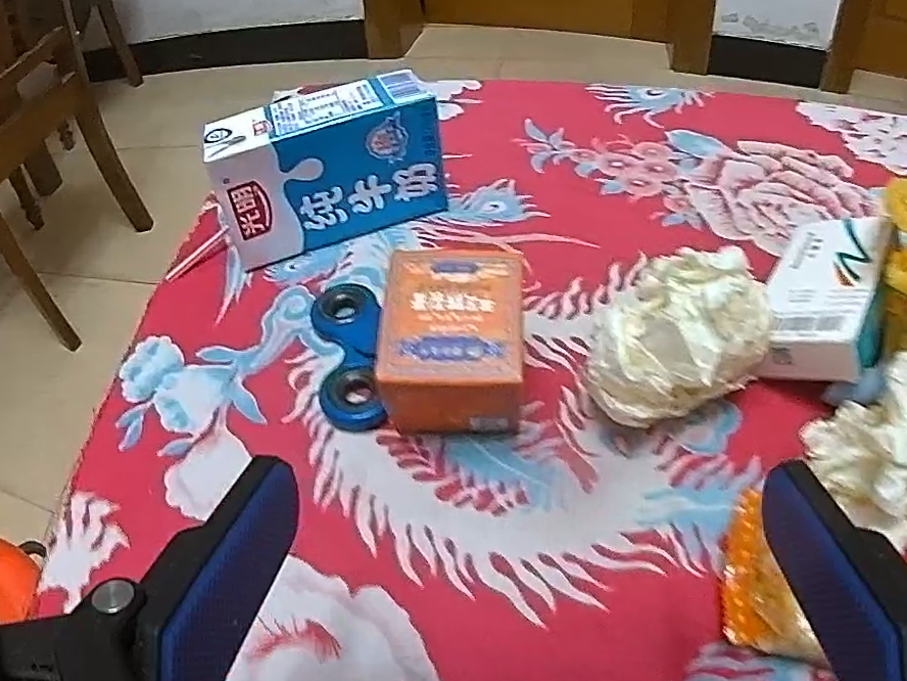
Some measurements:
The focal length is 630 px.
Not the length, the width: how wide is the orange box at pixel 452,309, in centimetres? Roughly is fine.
I'd put it at 4 cm.
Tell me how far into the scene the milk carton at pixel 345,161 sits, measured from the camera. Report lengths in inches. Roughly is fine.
Maybe 11 in.
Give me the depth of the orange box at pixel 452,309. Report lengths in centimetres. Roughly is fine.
Its depth is about 19 cm.
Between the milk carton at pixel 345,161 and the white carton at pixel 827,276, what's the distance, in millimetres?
Straight line: 211 mm.
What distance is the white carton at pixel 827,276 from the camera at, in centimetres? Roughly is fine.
Looks like 23 cm.
